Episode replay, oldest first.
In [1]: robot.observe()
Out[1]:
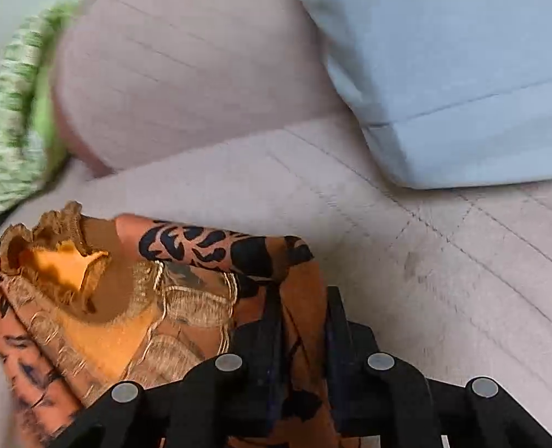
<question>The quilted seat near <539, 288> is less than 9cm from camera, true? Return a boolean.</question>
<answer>false</answer>
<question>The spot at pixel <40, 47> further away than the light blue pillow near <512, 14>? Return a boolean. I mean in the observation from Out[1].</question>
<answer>true</answer>
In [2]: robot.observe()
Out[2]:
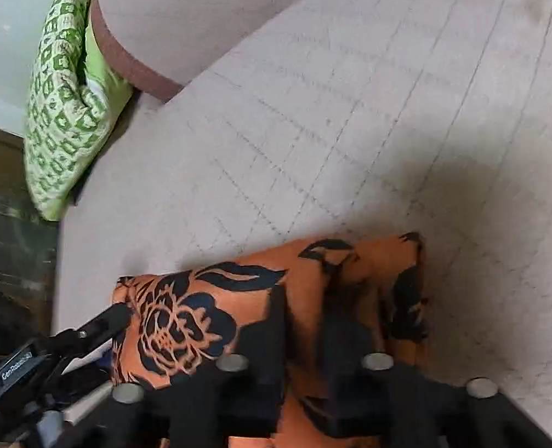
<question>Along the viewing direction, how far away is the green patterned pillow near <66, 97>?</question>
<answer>45.3cm</answer>
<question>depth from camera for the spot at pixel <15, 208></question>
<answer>98.9cm</answer>
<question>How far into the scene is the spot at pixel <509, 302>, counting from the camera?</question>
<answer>10.5cm</answer>
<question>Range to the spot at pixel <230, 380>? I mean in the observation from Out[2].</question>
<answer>7.4cm</answer>
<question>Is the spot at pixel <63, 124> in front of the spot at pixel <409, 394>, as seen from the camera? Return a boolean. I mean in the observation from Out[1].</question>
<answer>false</answer>
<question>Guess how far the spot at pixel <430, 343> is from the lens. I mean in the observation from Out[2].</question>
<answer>12.4cm</answer>
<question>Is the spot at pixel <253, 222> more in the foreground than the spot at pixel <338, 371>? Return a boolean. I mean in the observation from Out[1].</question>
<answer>false</answer>
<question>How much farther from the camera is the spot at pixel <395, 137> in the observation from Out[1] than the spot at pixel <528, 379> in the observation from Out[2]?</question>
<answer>7.4cm</answer>
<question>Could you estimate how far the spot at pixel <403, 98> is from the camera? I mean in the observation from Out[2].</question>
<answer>16.3cm</answer>
